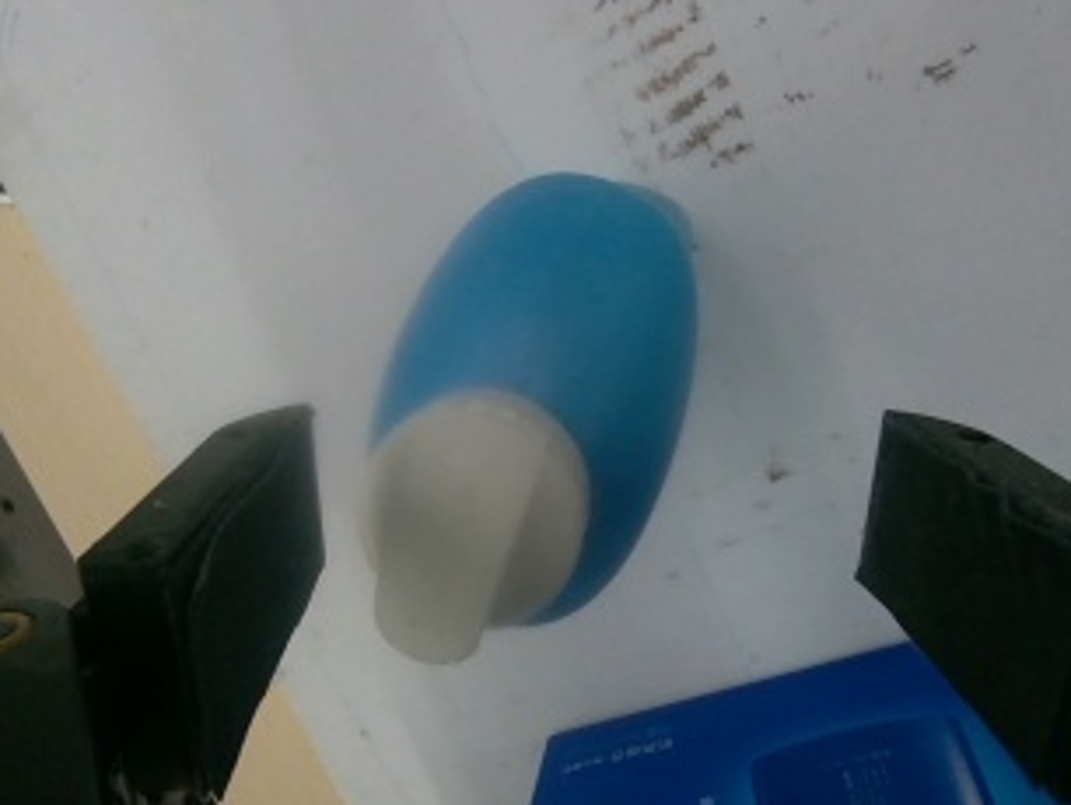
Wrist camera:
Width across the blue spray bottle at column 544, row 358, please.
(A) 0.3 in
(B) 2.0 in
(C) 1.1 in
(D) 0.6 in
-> (B) 2.0 in
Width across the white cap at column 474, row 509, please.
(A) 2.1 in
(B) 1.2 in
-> (B) 1.2 in
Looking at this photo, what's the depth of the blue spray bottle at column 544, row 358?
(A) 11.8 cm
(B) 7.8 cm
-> (A) 11.8 cm
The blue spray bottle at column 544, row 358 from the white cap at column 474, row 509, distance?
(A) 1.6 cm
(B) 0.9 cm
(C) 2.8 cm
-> (C) 2.8 cm
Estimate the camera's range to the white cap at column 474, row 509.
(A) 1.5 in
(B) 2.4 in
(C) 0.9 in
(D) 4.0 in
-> (D) 4.0 in
